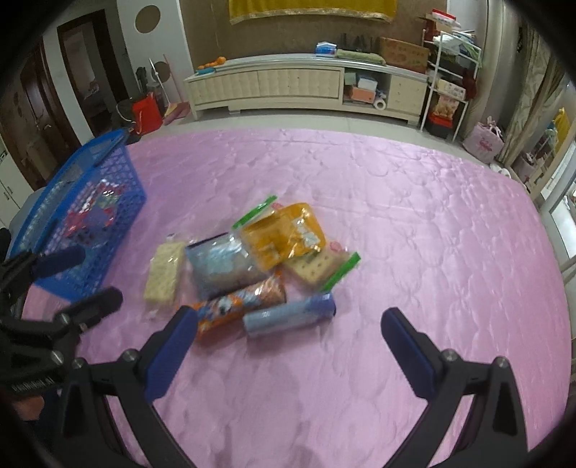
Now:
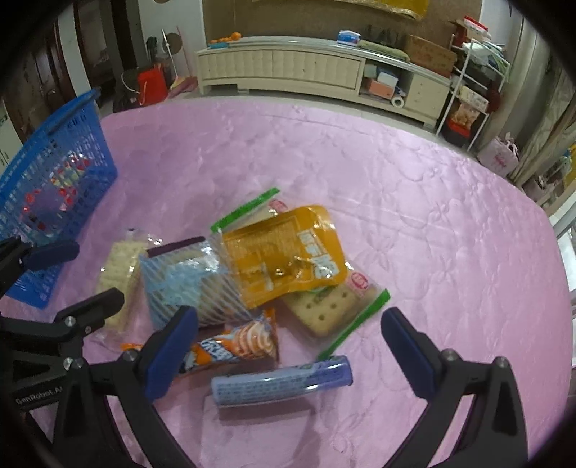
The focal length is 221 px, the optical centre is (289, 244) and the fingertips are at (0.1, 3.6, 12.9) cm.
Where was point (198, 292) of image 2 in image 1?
[230, 264]
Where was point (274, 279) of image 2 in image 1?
[279, 251]
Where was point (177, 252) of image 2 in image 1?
[211, 243]
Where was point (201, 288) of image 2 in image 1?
[232, 262]
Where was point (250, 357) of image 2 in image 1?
[267, 299]
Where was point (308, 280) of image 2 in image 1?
[300, 249]
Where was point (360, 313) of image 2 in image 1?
[339, 268]
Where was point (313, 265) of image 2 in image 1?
[302, 239]
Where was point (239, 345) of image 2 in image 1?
[260, 291]
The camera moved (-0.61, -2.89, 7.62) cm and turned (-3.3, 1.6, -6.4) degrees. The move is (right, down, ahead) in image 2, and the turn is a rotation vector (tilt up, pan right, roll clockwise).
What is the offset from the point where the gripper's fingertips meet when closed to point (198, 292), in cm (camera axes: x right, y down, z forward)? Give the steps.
Same point in image 1: (230, 264)
Lens distortion: small
With the camera's turn undone = (230, 264) rotated by (3.3, -1.6, 6.4) degrees = (222, 244)
Shift in y = 244 − 292 = -48 px
Pixels from centre = 244 − 244 = 0 px
Depth = (focal length × move down − pixels from centre × move ahead) ÷ shift = (221 × (-2.89) − 0 × 7.62) ÷ (-48) = (-638.69 − 0) ÷ (-48) = -638.69 ÷ (-48) = 13.3 cm
Right of the camera ≈ -5.9 cm
Down from the camera ≈ 3.1 cm
From the fingertips = (right, down, depth) − fingertips = (-5.9, 3.1, 13.3) − (0.1, 3.6, 12.9) = (-6.0, -0.5, 0.4) cm
Would the fingertips close on that exact spot? no
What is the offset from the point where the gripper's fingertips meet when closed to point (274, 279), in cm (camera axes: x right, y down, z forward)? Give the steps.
Same point in image 1: (279, 251)
Lens distortion: small
With the camera's turn undone = (279, 251) rotated by (3.3, -1.6, 6.4) degrees = (273, 237)
Shift in y = 237 − 279 = -42 px
Pixels from centre = 237 − 244 = -7 px
Depth = (focal length × move down − pixels from centre × move ahead) ÷ shift = (221 × (-2.89) − (-7) × 7.62) ÷ (-42) = (-638.69 − (-53.34)) ÷ (-42) = -585.35 ÷ (-42) = 13.9 cm
Right of the camera = (x − centre x) × depth ÷ focal length = (274 − 289) × 13.9 ÷ 221 = -0.9 cm
Down from the camera = (y − centre y) × depth ÷ focal length = (279 − 244) × 13.9 ÷ 221 = 2.2 cm
From the fingertips = (right, down, depth) − fingertips = (-0.9, 2.2, 13.9) − (0.1, 3.6, 12.9) = (-1.0, -1.4, 1.0) cm
Would the fingertips close on that exact spot? maybe
